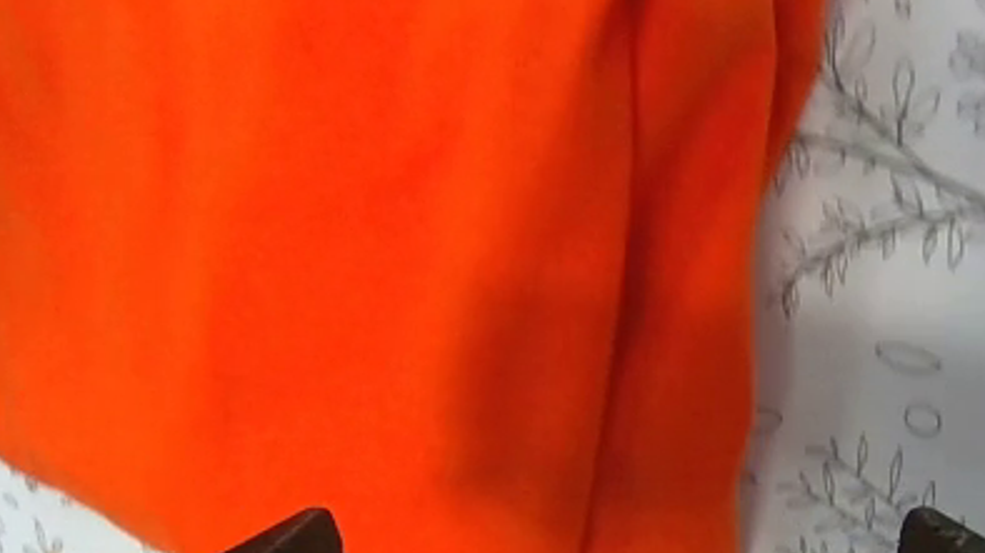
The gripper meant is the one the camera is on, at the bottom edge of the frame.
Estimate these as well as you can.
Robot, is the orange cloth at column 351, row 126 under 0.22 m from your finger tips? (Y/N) Y
